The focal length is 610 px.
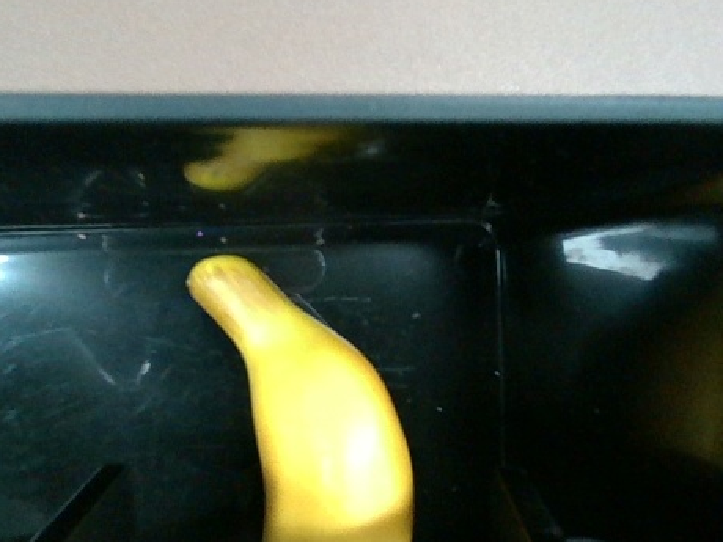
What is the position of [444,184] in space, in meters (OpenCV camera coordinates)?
(0.019, -0.019, 0.138)

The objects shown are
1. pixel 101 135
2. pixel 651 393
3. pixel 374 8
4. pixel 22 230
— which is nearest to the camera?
pixel 101 135

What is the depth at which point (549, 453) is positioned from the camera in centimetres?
17.0

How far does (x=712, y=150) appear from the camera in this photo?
0.102 m

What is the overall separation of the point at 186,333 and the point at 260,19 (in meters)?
0.093

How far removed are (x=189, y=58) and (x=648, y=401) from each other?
0.148 m

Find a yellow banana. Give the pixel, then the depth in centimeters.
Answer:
(324,443), 14.0 centimeters

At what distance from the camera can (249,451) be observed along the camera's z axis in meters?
0.173

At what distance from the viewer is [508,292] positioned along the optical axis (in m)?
0.185

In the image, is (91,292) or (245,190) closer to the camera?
(245,190)

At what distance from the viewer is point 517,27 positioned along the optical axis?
19.3cm

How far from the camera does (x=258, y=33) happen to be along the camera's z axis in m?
0.177

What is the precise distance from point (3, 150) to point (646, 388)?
0.131m

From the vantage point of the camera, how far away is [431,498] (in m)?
0.185

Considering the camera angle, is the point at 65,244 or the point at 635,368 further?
the point at 65,244

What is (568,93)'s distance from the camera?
197 millimetres

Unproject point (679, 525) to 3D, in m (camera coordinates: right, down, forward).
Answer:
(0.067, 0.054, 0.128)

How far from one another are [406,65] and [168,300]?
0.326 feet
